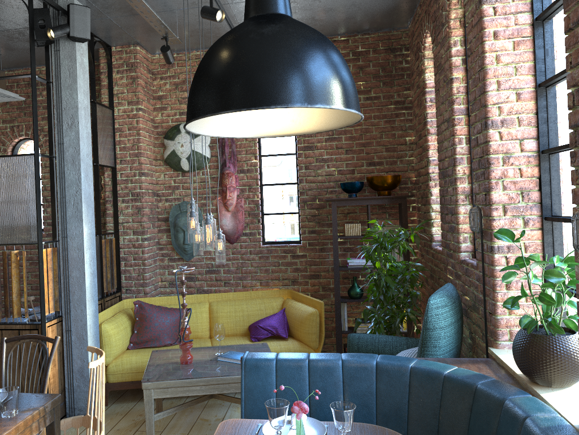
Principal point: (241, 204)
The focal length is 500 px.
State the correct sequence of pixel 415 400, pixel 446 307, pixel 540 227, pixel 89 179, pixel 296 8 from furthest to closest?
pixel 296 8, pixel 89 179, pixel 446 307, pixel 540 227, pixel 415 400

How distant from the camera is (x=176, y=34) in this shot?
4.82 m

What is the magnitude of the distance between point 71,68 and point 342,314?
10.6ft

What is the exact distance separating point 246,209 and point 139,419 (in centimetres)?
226

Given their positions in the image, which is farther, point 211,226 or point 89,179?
point 89,179

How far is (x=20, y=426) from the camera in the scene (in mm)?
2182

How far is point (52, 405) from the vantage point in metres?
2.43

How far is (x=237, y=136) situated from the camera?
5.63 ft

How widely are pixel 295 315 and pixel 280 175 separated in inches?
58.9

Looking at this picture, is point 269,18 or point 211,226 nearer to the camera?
point 269,18

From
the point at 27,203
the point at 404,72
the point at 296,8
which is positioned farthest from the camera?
the point at 404,72

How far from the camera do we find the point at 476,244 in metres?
2.89

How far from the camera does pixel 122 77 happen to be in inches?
200

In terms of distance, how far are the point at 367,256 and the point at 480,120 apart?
59.4 inches

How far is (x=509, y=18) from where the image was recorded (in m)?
2.60

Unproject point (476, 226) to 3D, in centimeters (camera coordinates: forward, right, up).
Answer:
(276, 130, -12)

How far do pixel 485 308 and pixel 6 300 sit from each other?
3.28 meters

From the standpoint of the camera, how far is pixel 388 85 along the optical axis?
4.96 metres

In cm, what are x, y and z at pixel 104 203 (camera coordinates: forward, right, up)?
(511, -141, 2)

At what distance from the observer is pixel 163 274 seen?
5377mm

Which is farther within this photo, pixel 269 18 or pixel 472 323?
pixel 472 323

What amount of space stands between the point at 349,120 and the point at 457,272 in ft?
7.51

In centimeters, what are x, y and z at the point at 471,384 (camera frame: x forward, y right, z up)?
(217, 100, -78)
